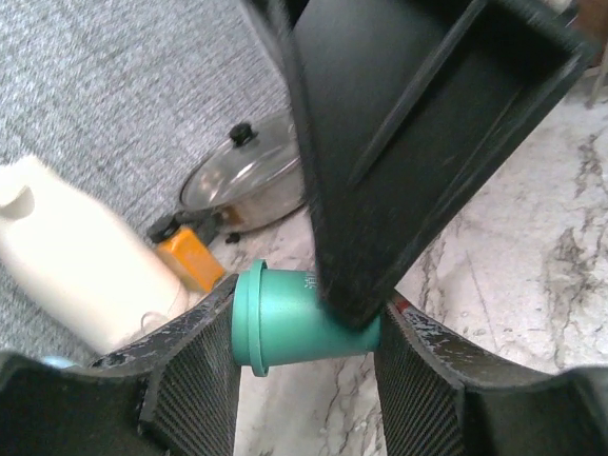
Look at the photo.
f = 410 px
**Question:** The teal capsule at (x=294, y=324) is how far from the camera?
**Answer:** 0.122 meters

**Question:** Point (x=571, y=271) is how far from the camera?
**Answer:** 0.312 meters

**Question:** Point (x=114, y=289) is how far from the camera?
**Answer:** 0.466 meters

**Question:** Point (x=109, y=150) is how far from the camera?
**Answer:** 0.621 meters

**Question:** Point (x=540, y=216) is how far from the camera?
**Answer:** 0.368 meters

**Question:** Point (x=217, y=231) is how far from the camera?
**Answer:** 0.659 meters

